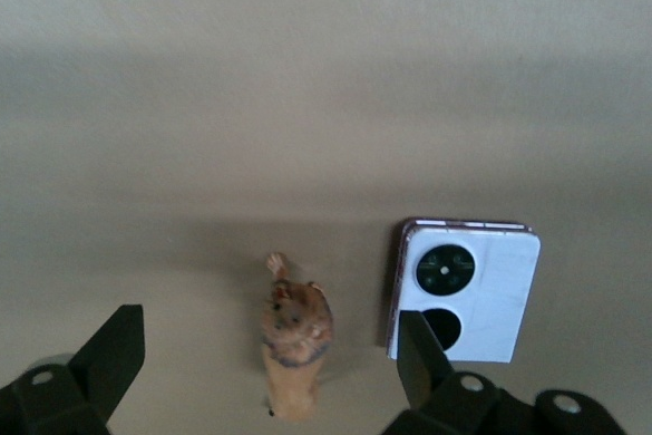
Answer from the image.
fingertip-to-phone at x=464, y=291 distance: 4.8 in
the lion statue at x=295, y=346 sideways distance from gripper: 0.4 in to the right
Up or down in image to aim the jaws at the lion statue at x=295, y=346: down
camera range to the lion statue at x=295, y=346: 7.0 in
